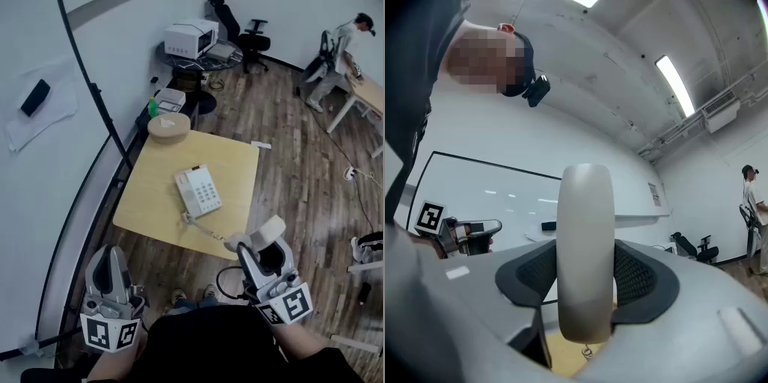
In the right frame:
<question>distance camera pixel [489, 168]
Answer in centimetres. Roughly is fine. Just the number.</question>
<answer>71</answer>
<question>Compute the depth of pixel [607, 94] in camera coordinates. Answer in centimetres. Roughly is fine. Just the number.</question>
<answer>158</answer>
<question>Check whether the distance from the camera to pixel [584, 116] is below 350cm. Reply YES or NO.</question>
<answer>YES</answer>
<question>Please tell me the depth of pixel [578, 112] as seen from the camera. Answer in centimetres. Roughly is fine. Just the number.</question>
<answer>176</answer>
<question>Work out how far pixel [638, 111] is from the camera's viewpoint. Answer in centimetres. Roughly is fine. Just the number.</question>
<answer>179</answer>
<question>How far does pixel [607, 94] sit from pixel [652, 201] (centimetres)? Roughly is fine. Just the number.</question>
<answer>223</answer>
